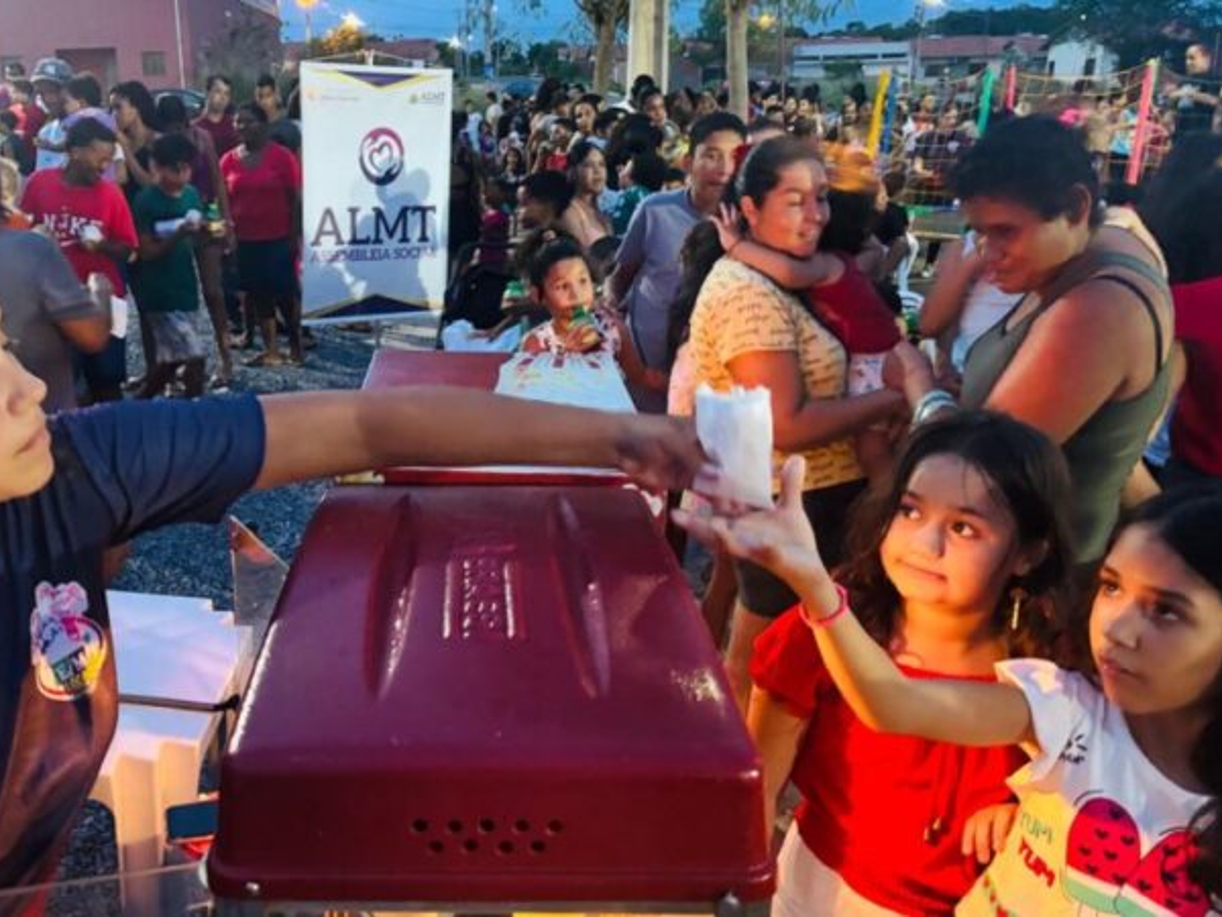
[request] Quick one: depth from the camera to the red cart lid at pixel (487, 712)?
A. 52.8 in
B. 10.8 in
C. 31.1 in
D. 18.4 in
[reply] A
